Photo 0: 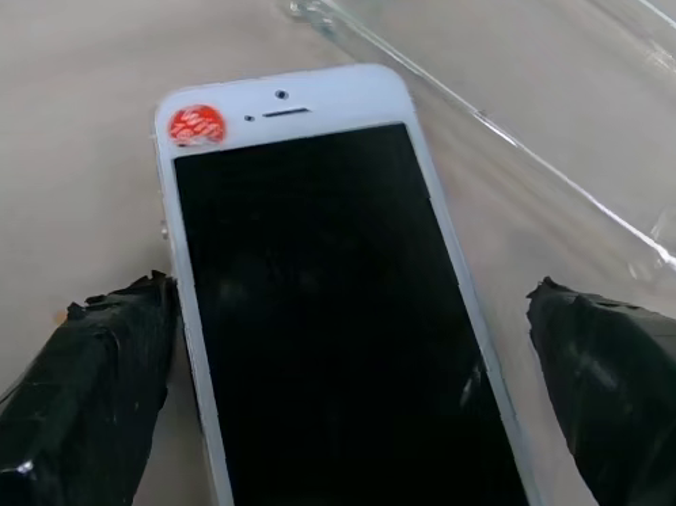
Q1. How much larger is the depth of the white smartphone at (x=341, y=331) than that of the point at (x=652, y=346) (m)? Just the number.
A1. 0.021

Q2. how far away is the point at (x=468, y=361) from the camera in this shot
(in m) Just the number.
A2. 0.097

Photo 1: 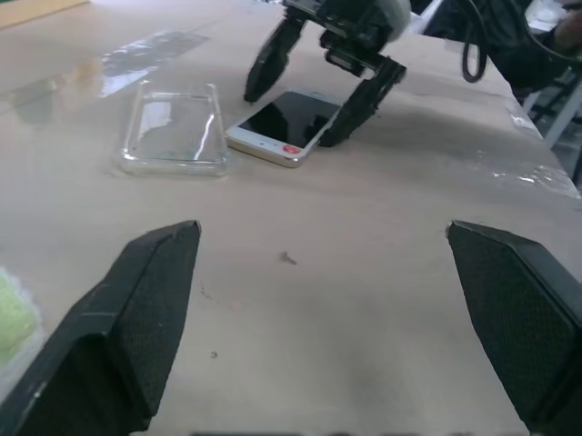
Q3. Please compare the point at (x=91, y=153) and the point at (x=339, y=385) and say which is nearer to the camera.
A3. point at (x=339, y=385)

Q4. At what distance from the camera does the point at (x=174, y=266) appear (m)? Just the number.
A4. 0.081

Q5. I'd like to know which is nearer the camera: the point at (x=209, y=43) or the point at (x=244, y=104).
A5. point at (x=244, y=104)

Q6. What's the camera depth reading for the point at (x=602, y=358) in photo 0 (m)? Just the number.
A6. 0.077

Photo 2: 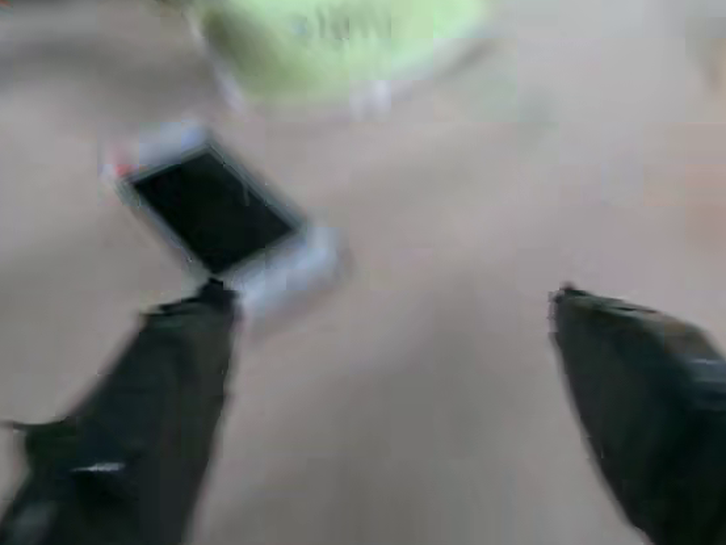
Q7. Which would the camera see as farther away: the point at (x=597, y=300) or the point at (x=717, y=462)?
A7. point at (x=597, y=300)

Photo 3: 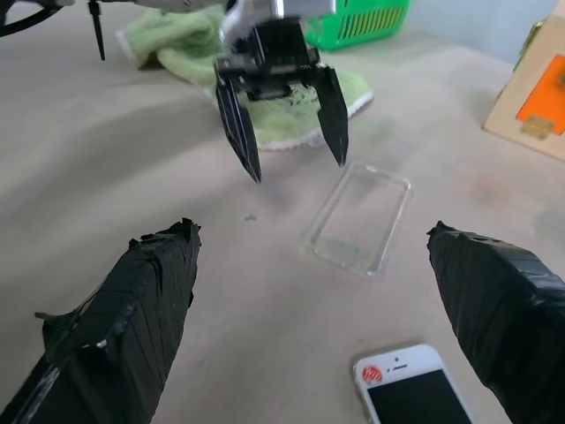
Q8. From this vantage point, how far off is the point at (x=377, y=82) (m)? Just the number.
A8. 0.463

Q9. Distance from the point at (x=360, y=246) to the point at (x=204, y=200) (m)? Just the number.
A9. 0.127

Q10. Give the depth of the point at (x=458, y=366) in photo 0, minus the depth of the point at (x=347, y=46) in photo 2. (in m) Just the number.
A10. -0.183

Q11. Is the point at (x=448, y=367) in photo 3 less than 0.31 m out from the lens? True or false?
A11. True.

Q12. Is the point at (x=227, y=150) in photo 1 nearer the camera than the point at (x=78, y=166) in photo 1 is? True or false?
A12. False.

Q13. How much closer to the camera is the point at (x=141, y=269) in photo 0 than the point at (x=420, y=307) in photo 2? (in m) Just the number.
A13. 0.091

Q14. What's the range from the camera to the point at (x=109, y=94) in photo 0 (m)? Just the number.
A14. 0.114

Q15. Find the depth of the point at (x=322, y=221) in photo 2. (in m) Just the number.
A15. 0.228

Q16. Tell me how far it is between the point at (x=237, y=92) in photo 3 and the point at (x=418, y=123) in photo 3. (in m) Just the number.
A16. 0.235

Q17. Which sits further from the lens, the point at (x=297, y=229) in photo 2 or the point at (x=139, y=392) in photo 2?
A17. point at (x=297, y=229) in photo 2

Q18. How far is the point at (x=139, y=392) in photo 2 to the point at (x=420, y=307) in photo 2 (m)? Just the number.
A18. 0.143

